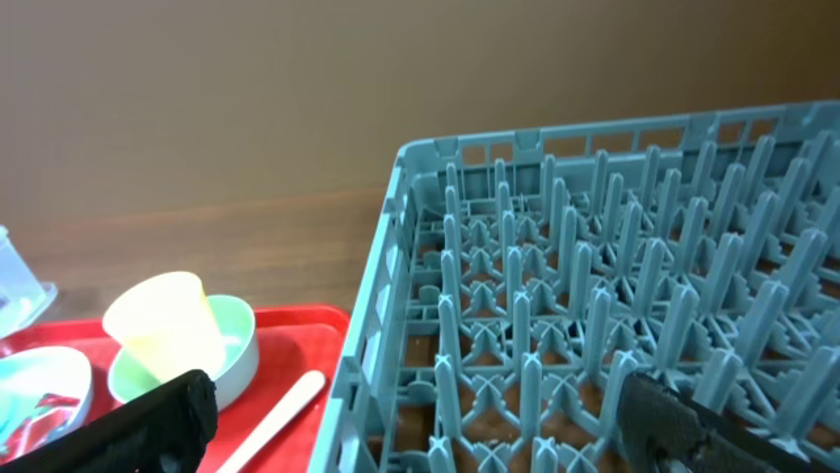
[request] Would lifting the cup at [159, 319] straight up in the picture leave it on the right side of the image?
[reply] no
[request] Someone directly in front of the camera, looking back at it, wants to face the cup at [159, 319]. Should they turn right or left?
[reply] right
